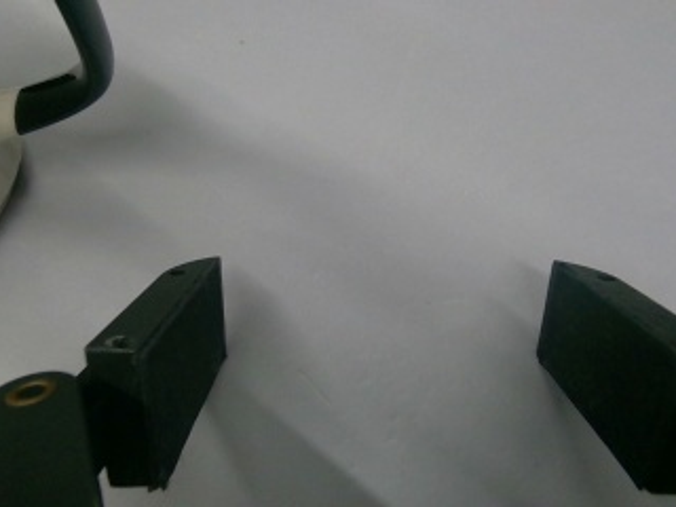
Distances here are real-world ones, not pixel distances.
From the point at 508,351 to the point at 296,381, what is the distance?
4.7cm

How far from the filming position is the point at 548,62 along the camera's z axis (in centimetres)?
15.2

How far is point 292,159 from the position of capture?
131 mm

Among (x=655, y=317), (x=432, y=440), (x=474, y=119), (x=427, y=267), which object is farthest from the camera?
(x=474, y=119)

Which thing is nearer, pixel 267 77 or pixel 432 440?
pixel 432 440

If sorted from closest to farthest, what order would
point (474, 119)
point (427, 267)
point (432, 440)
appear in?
point (432, 440) → point (427, 267) → point (474, 119)

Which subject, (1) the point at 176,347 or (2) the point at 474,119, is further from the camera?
(2) the point at 474,119

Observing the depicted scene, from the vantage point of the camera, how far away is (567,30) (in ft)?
0.526

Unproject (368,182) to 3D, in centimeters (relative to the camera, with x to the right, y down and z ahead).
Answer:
(0.8, -1.9, 12.6)

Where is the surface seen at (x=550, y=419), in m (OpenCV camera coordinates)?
(0.044, 0.035, 0.095)

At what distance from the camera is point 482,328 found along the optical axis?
0.105 m

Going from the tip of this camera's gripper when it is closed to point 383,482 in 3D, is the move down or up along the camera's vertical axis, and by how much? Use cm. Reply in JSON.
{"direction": "down", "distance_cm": 3.8}

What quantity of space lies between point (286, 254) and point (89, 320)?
0.158 ft

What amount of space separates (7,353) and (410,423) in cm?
9.0

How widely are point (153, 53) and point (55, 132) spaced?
42 mm

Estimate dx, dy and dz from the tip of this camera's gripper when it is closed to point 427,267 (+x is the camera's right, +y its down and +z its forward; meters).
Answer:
(0.013, -0.003, 0.001)

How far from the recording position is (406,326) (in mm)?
106

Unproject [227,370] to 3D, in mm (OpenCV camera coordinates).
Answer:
(-24, 26, 100)

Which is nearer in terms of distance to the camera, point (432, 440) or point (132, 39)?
point (432, 440)

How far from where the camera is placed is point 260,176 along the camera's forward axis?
12.7 centimetres

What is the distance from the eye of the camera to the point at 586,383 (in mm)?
76

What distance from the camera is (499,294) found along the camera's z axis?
0.110 m

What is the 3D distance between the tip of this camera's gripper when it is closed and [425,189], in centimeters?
3.1

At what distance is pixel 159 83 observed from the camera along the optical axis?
0.481 feet

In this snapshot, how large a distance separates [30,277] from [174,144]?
5.1cm

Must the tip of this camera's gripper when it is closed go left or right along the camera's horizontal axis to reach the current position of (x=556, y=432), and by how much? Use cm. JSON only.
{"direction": "right", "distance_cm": 3.6}

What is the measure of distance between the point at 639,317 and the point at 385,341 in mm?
51
